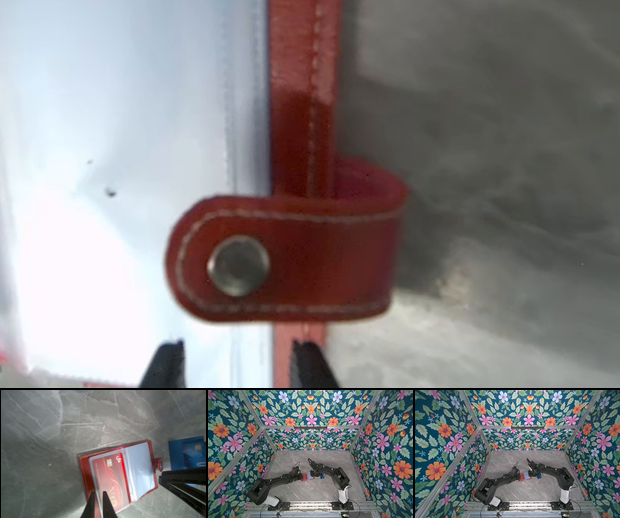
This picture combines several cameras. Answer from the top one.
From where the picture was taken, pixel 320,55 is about 9 centimeters away.
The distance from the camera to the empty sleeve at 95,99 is 10 centimeters.
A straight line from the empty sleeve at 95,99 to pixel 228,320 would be 5 centimeters long.
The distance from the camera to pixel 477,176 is 10 centimeters.
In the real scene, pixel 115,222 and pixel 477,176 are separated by 7 centimeters, point to point.
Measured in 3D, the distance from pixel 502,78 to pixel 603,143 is 2 centimeters.
